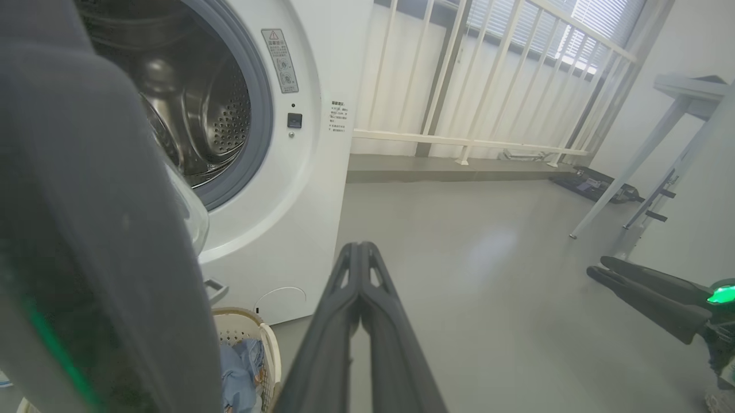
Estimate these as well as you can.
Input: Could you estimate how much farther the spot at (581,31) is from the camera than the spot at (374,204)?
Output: 0.42 m
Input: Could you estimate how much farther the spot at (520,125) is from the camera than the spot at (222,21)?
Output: 1.54 m
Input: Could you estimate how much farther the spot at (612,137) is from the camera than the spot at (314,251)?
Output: 1.77 m
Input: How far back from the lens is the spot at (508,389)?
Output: 0.59 m
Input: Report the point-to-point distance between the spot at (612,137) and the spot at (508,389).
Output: 2.63 m
